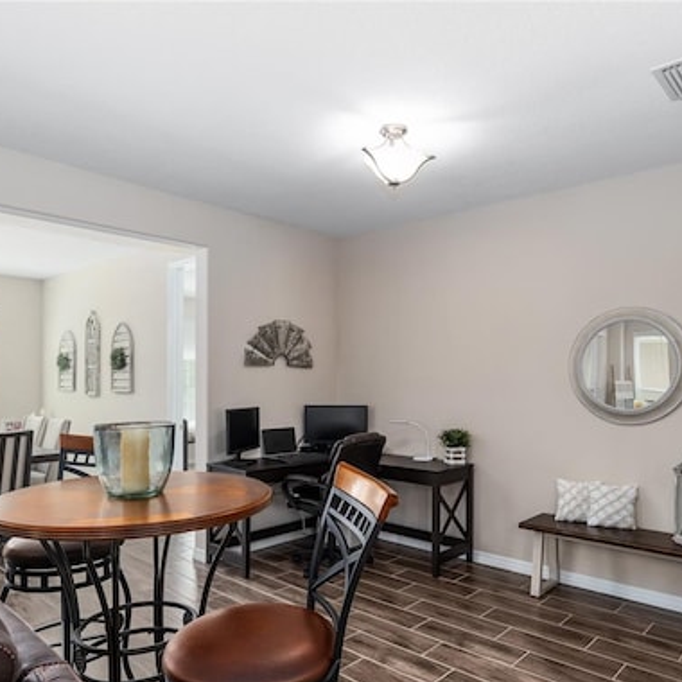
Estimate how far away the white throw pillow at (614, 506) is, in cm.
347.7
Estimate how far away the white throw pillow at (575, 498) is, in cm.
362.4
